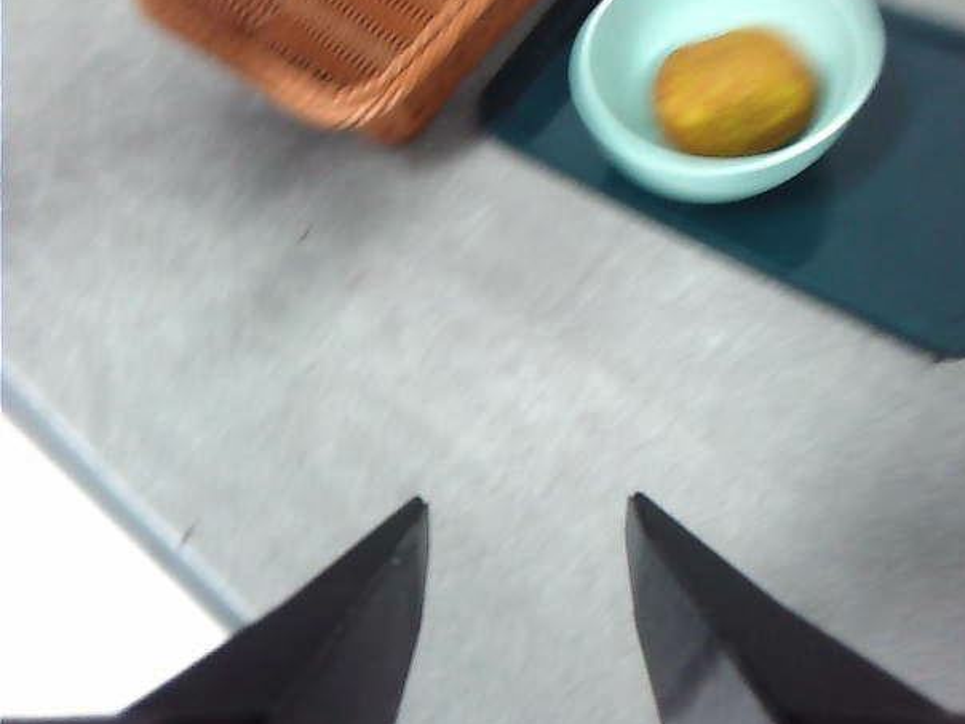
Question: Would you agree or disagree with calling it a mistake to say the brownish-orange fruit is left of the gripper from the camera's view? Format: JSON
Answer: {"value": "agree"}

Question: Gripper yanks the brownish-orange fruit sideways, camera view: which way does it go, left or right? Format: JSON
Answer: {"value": "left"}

Question: To tow the bowl at [668, 5] closer to the centre of the photo, which side of it should the rope be tied to, right or left? Format: JSON
Answer: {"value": "left"}

